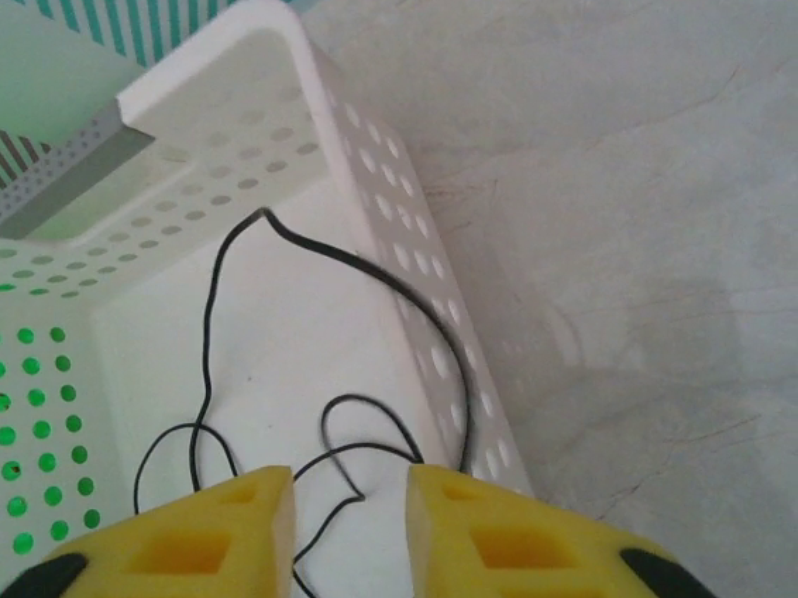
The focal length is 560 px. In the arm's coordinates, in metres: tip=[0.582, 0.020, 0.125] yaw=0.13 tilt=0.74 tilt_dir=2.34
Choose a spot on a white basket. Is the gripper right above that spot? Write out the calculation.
White basket: at (361, 130)
Where the gripper would land: (500, 421)
Gap right in the image ≈ -0.016 m
Gap up in the image ≈ 0.080 m
Image right, in the arm's axes = (cos(yaw), sin(yaw)) = (cos(0.13), sin(0.13)) = (0.992, 0.130)
Image up, in the arm's axes = (-sin(yaw), cos(yaw)) = (-0.130, 0.992)
Move = gap right * image right + gap up * image up = -0.016 * (0.992, 0.130) + 0.080 * (-0.130, 0.992) = (-0.026, 0.077) m
New position = tip + move = (0.582, 0.020) + (-0.026, 0.077) = (0.556, 0.097) m
Length of the move = sqrt((-0.026)^2 + 0.077^2) = 0.081 m
Lined up (within 0.02 m)? 0.081 >= 0.02, so no
